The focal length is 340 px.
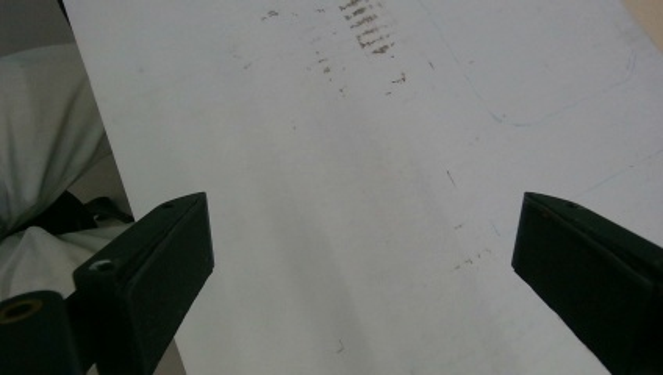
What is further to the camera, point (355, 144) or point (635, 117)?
point (635, 117)

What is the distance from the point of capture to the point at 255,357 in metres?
0.23

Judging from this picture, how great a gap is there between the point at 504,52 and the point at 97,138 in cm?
48.9

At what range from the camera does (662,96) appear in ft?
1.06

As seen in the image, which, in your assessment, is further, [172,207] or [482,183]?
[482,183]

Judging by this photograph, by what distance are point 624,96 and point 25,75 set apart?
64.5cm

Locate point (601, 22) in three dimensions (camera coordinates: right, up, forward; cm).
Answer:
(27.3, 16.6, 34.1)

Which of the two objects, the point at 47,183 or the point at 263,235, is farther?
the point at 47,183

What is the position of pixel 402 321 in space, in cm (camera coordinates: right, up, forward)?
(5.3, -9.8, 24.8)

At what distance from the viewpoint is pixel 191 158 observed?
0.870ft

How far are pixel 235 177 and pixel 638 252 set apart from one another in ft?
0.79

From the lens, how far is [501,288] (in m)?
0.26

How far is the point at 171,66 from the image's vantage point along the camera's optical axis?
28.4 cm

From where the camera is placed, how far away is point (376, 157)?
0.28 m

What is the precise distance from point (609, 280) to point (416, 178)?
21.4 cm

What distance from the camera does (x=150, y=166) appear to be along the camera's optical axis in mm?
261

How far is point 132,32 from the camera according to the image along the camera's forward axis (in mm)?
289
